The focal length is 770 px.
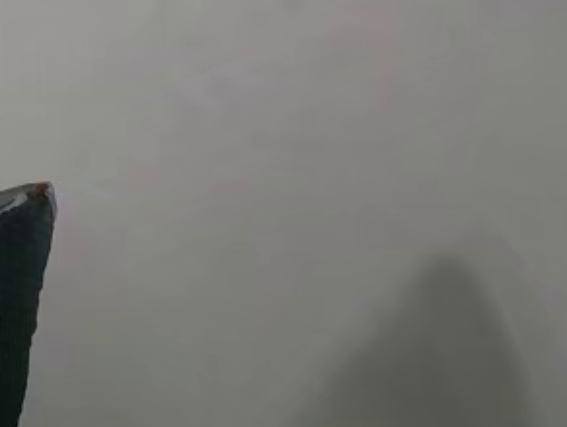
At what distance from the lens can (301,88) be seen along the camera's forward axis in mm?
141

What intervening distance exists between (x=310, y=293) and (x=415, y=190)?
26 mm

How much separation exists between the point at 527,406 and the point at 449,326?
15mm

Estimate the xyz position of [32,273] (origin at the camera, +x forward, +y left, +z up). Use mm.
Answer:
(92, 30, -7)

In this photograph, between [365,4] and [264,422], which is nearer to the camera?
[264,422]

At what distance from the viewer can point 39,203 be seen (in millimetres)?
94

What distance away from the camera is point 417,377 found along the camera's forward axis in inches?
4.43

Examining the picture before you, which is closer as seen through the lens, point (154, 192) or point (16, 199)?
point (16, 199)

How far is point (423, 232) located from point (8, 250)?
0.066 metres

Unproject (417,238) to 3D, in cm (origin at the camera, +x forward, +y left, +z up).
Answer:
(12.5, -2.1, -0.4)

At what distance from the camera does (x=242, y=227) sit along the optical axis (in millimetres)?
125

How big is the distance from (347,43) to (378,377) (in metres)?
0.066

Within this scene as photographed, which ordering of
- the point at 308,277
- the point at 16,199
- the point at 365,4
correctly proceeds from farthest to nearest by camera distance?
the point at 365,4 > the point at 308,277 > the point at 16,199

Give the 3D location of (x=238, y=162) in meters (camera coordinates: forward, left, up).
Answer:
(0.132, 0.008, 0.009)

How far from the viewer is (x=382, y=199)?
0.128m

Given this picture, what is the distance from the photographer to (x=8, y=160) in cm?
13.0

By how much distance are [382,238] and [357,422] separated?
30 millimetres

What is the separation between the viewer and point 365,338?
116 millimetres

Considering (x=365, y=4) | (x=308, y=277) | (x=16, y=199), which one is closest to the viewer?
(x=16, y=199)

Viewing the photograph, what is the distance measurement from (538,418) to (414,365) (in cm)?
1.8

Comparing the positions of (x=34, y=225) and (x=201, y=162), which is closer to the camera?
(x=34, y=225)

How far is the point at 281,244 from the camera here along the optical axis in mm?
124

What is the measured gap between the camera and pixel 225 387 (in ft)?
0.363
